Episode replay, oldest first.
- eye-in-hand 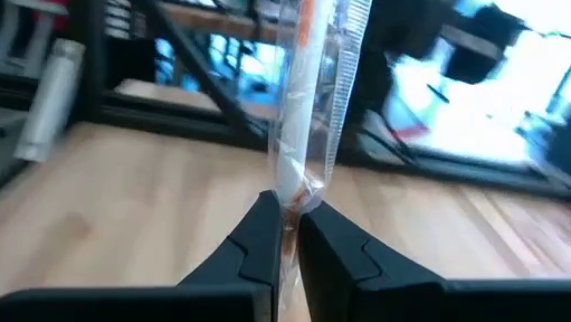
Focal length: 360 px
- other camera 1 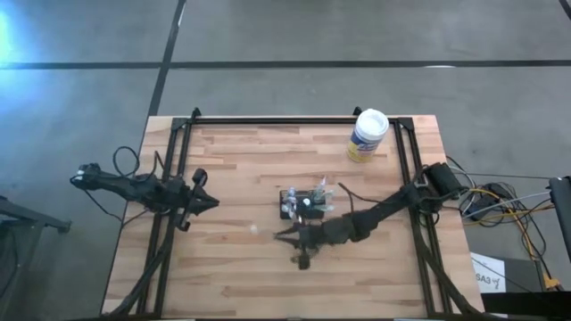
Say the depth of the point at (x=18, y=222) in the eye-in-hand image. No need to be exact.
about 297mm
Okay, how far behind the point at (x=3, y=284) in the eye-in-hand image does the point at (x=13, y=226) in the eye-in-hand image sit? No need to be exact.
about 46mm
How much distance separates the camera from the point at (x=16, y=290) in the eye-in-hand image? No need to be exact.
about 255mm
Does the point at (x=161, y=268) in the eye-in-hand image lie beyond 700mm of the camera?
nope
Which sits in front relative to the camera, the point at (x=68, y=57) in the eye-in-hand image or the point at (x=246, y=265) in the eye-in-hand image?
the point at (x=246, y=265) in the eye-in-hand image
